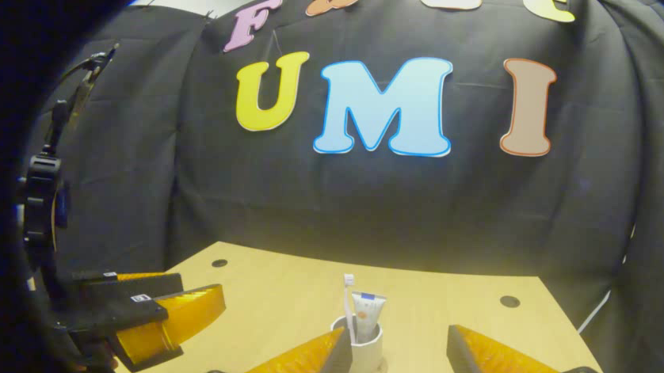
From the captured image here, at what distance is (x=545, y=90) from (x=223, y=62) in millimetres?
1134

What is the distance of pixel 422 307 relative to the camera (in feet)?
1.576

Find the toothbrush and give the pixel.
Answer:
(349, 302)

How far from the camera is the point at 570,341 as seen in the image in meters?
0.239

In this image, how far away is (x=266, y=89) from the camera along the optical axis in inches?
31.62

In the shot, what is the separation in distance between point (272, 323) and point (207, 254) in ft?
1.518

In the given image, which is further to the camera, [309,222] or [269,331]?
[309,222]

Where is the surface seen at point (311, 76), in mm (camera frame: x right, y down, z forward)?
(-86, -391, 734)

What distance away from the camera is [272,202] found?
2.647ft

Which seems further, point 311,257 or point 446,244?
point 311,257

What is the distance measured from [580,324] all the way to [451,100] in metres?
0.931

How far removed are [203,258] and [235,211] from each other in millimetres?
220

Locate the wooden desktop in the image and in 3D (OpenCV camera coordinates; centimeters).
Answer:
(269,302), at (-16.4, 30.0, 53.6)

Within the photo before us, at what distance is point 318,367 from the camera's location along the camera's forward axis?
89mm

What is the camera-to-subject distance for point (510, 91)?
501 millimetres

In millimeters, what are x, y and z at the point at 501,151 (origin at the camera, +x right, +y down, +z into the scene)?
(410, -115, 529)

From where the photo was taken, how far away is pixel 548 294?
417 mm

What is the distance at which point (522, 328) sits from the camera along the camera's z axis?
0.335 metres
